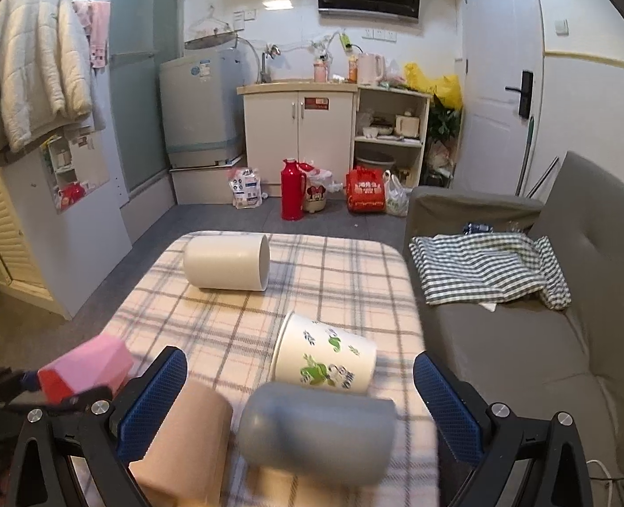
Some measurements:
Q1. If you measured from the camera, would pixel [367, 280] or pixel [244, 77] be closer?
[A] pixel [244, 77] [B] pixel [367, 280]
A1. B

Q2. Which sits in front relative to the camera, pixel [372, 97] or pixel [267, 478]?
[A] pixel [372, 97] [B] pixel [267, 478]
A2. B

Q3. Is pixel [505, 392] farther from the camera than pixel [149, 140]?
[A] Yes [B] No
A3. B

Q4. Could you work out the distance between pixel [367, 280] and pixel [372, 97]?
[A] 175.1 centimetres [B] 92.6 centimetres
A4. A

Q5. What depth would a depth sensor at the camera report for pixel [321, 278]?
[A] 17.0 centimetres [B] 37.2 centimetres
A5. B

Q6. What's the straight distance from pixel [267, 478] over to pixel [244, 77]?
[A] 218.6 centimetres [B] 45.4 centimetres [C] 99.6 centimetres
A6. A

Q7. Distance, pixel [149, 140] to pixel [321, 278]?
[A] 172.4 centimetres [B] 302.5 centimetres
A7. A

